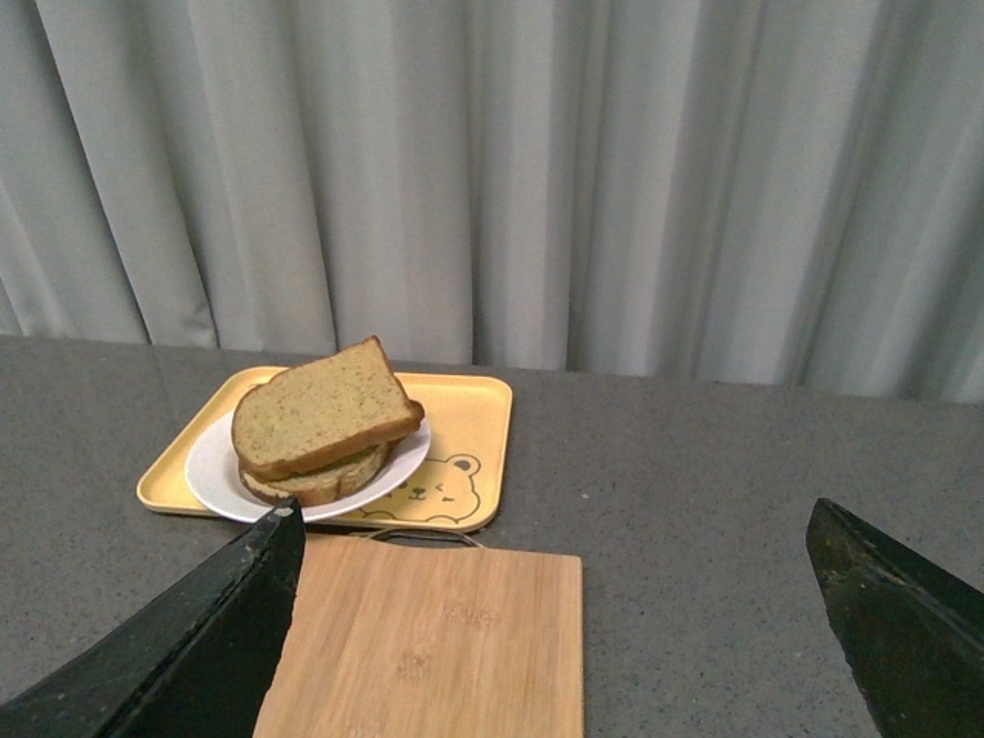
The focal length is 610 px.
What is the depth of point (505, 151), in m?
0.612
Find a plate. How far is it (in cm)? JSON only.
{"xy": [209, 469], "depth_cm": 51.3}
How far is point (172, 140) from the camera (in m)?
0.641
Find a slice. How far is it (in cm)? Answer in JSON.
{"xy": [335, 406], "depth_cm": 49.3}
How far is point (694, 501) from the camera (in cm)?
52.0
